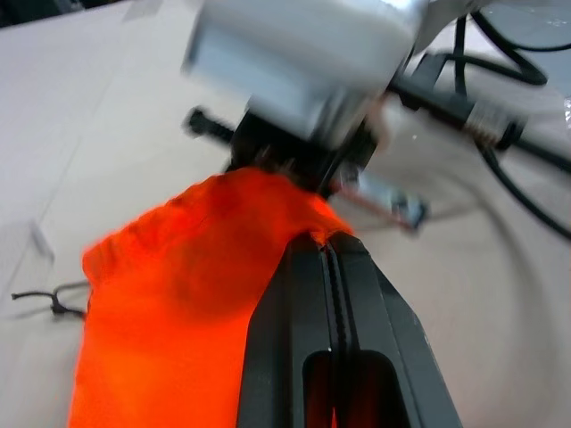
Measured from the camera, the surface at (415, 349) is 0.06 meters away.
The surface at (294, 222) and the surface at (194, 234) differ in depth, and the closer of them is the surface at (294, 222).
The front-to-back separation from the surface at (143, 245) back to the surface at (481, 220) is 0.03 meters.
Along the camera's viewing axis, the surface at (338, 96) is 0.07 meters out.
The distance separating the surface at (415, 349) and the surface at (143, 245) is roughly 0.12 meters.
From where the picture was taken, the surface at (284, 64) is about 0.07 meters away.
